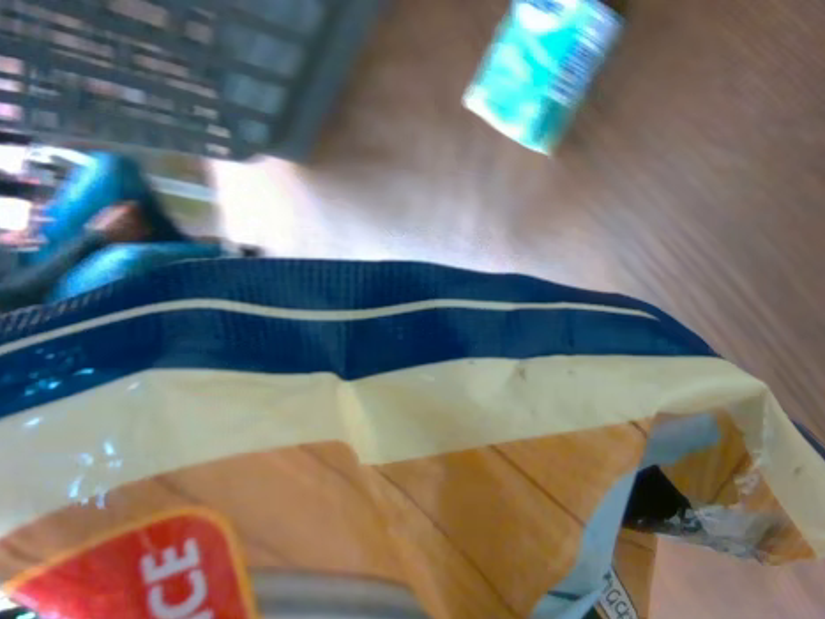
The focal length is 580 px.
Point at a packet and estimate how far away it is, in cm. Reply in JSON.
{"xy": [555, 36], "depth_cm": 28.2}
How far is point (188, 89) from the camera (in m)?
0.43
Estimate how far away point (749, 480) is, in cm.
8.3
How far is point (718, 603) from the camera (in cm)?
22.8
